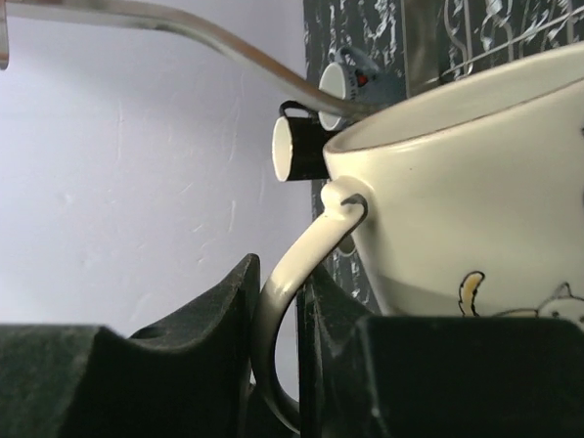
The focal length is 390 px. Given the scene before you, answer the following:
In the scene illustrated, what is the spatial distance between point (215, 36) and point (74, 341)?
0.854 feet

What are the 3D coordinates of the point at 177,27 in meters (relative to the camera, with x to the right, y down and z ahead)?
(-0.074, -0.123, 0.247)

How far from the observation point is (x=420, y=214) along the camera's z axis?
0.106m

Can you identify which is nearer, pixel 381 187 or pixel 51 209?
pixel 381 187

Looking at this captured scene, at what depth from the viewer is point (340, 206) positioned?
0.385 ft

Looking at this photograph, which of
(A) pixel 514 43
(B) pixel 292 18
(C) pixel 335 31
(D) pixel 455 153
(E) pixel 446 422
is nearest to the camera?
(E) pixel 446 422

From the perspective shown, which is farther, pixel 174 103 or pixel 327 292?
pixel 174 103

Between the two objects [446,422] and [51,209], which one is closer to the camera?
[446,422]

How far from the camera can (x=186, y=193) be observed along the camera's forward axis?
2.254 ft

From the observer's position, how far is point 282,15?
710 mm

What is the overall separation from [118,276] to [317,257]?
641mm

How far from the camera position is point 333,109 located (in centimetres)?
28.5

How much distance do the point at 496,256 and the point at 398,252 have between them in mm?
27

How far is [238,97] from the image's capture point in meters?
0.699

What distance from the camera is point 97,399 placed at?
29mm

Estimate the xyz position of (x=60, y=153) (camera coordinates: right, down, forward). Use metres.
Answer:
(-0.371, -0.104, 0.619)

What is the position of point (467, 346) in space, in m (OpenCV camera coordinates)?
(0.015, 0.011, 0.032)

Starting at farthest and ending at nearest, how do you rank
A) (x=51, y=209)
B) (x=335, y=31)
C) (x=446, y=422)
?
(x=51, y=209) > (x=335, y=31) > (x=446, y=422)

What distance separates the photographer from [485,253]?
0.105m

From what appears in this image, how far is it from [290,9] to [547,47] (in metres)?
0.555

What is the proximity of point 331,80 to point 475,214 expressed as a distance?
33.4cm

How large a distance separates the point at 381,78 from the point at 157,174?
0.431 metres

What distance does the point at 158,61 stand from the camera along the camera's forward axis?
0.651m
